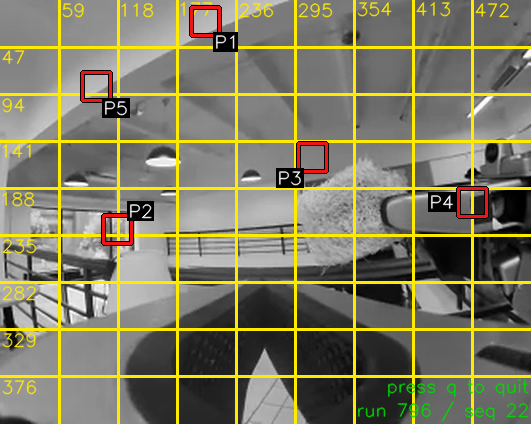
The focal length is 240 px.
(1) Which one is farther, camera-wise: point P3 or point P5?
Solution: Point P3
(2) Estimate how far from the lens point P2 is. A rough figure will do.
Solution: 6.6 m
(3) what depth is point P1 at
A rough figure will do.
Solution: 1.0 m
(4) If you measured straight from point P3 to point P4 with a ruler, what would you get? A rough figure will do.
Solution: 6.5 m
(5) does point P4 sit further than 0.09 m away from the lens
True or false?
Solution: True
